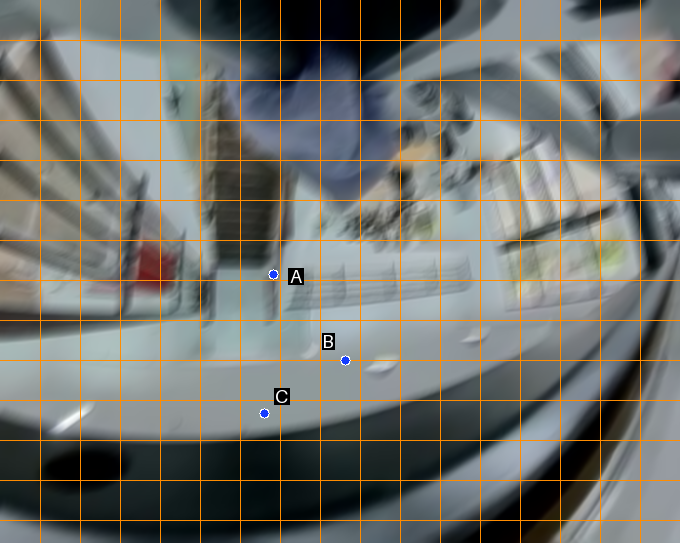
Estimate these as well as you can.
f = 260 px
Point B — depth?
Close to 6.78 meters.
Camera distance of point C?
It's 5.60 meters away.
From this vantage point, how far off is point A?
Somewhere near 6.00 meters.
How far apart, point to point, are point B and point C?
About 2.32 meters.
